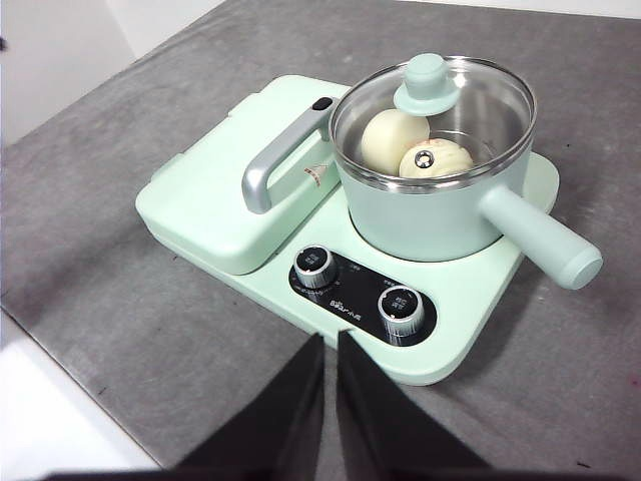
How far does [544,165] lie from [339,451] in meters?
0.306

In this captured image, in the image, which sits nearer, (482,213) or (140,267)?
(482,213)

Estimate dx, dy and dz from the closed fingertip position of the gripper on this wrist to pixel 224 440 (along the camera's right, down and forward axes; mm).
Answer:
(-18, 3, -50)

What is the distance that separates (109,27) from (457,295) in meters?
1.453

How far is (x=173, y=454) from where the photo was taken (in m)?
0.371

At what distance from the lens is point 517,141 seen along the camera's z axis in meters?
0.340

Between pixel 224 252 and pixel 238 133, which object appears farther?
pixel 238 133

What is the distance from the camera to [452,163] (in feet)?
1.131

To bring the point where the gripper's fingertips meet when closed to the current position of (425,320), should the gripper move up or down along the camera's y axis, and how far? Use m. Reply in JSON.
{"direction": "down", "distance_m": 0.031}

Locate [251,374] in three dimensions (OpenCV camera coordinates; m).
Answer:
(-0.068, 0.120, 0.403)

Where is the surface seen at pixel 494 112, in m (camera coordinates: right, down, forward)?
(0.133, -0.102, 0.364)

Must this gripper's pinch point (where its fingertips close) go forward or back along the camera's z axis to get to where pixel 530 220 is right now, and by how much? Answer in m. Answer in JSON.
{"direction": "forward", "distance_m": 0.175}

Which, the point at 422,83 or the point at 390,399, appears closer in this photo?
the point at 390,399

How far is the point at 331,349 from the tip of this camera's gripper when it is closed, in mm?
284

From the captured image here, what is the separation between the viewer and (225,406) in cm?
38.9

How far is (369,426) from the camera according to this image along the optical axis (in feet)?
0.254

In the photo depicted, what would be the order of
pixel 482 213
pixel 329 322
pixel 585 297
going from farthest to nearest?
pixel 585 297 → pixel 329 322 → pixel 482 213

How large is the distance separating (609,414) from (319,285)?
0.230m

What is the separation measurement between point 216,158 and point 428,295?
25.9cm

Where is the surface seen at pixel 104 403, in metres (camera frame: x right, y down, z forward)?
(-0.205, 0.150, 0.415)

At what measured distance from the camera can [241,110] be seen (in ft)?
1.716

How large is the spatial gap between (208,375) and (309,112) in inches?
10.19

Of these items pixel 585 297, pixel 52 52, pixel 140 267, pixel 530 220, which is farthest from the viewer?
pixel 52 52

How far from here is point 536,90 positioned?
574mm

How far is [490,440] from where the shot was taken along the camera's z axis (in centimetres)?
32.8

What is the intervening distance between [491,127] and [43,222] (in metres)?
0.574

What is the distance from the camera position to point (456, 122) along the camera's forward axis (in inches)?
15.31
